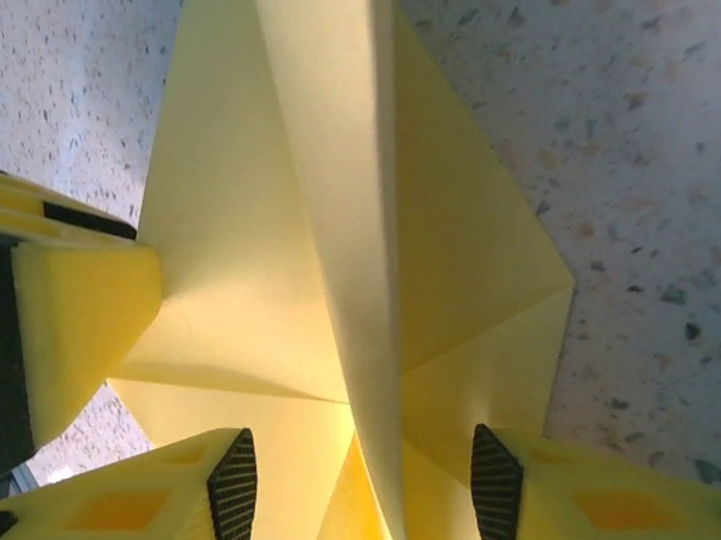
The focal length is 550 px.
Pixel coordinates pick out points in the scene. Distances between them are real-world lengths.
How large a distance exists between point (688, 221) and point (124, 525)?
0.285 ft

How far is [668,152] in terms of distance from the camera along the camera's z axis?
7.8 cm

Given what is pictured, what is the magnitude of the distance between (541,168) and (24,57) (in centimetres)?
22.5

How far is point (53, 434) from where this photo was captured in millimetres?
91

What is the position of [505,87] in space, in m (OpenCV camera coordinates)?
(0.025, -0.031, 0.092)

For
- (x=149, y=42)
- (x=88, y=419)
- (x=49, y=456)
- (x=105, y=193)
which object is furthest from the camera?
(x=49, y=456)

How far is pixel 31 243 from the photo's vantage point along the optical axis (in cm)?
8.0

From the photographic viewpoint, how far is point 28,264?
0.263 feet

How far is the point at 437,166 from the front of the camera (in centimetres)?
10.0

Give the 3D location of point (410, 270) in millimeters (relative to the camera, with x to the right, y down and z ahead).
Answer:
(10, 0, 107)

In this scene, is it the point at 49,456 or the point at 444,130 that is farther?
the point at 49,456

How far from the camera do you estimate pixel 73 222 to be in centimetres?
12.1

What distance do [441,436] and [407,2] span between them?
0.275 feet

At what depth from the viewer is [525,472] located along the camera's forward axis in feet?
0.24

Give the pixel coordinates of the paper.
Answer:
(313, 122)

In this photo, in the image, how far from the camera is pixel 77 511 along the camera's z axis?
2.59 inches

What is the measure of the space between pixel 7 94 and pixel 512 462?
0.26m

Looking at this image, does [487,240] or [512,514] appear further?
[487,240]
